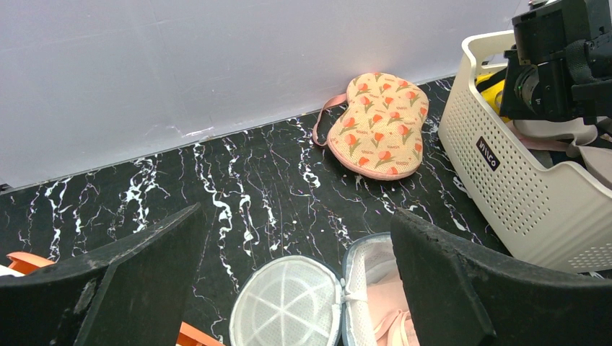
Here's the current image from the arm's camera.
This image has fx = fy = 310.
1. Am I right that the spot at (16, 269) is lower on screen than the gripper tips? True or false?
True.
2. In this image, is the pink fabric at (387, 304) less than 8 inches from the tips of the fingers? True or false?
false
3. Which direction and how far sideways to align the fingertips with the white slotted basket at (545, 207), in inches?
That's 11.9 inches to the right.
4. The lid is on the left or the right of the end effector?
I'd say left.
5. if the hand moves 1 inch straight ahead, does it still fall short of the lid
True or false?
true
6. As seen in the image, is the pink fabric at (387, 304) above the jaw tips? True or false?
False.
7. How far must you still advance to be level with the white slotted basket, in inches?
The white slotted basket is 5.3 inches ahead.
